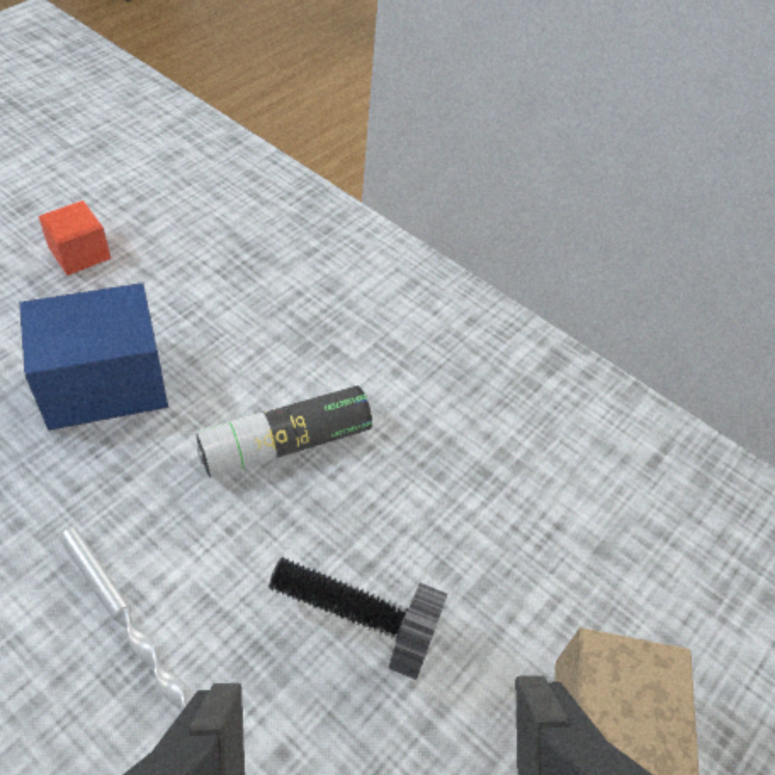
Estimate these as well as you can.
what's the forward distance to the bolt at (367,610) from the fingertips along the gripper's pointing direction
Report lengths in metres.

0.10

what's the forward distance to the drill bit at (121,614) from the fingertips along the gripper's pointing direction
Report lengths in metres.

0.11

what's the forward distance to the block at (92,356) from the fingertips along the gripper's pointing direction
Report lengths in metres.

0.14

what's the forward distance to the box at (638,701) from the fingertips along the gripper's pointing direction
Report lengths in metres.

0.08

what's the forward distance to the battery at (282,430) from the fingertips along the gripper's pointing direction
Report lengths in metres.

0.15

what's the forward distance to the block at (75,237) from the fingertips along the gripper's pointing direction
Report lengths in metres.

0.20

